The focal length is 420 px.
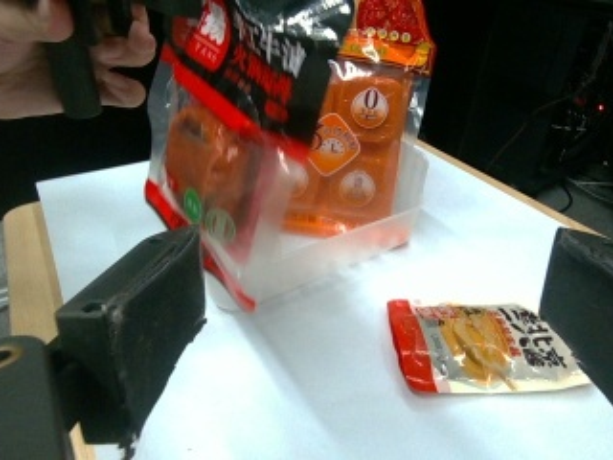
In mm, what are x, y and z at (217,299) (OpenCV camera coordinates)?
(-73, 58, 351)

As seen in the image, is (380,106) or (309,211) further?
(309,211)

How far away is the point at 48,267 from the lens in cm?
42.6

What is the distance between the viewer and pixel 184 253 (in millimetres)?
83

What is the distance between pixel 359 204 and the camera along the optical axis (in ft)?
1.393

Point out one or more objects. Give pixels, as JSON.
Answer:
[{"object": "clear tub", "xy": [353, 252]}]

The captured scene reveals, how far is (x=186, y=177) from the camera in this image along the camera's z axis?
0.698 ft

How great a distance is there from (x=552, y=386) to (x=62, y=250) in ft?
1.471

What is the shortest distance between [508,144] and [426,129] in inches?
13.47

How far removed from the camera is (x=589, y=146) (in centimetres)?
177.0

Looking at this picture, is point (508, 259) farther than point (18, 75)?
Yes

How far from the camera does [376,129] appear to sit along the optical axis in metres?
0.408

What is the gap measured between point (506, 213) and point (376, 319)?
24.4 centimetres

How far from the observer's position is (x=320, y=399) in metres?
0.290

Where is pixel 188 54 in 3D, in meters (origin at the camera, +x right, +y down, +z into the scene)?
(-0.056, -0.084, 0.203)

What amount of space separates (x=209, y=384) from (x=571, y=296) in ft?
0.886

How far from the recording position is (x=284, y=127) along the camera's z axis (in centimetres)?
16.5

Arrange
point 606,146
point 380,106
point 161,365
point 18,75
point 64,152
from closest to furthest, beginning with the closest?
point 161,365 < point 18,75 < point 380,106 < point 64,152 < point 606,146
